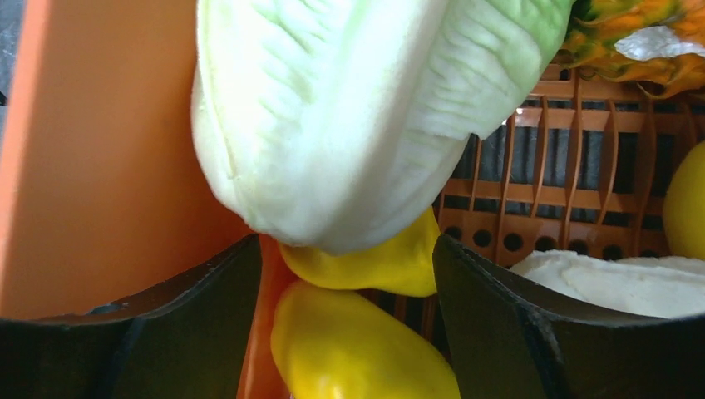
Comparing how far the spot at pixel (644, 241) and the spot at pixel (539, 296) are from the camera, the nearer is the spot at pixel (539, 296).
